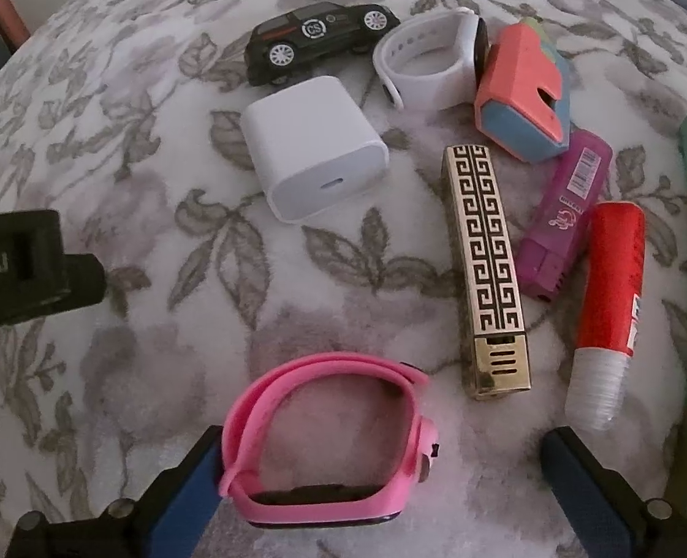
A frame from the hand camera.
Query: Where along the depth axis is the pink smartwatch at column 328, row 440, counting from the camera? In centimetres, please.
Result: I'd say 10.6 centimetres.
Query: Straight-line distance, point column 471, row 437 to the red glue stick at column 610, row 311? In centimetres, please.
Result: Straight line: 5.7 centimetres.
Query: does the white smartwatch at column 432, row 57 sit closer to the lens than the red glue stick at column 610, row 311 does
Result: no
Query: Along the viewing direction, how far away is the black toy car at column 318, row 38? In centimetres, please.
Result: Roughly 13.6 centimetres.
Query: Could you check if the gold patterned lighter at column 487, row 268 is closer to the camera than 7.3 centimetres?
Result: no
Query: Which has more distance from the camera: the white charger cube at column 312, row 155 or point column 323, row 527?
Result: The white charger cube at column 312, row 155 is further away.
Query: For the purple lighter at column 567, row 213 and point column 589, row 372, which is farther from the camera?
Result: The purple lighter at column 567, row 213, by depth.
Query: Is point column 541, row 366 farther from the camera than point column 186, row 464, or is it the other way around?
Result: Point column 541, row 366 is further away.
